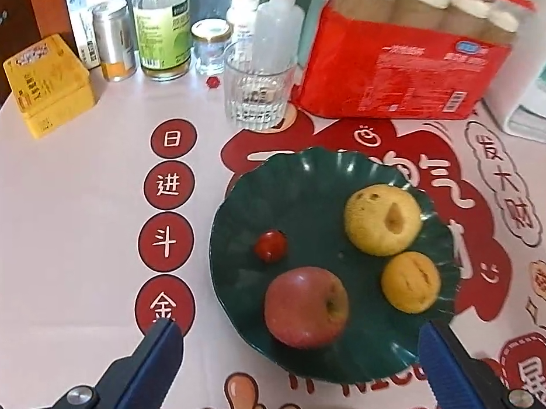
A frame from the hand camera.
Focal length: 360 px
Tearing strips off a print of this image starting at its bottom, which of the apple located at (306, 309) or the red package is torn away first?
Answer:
The apple
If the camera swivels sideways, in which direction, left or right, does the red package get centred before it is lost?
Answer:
Right
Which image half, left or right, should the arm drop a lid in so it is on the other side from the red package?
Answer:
Left
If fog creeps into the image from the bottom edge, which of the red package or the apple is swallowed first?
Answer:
The apple
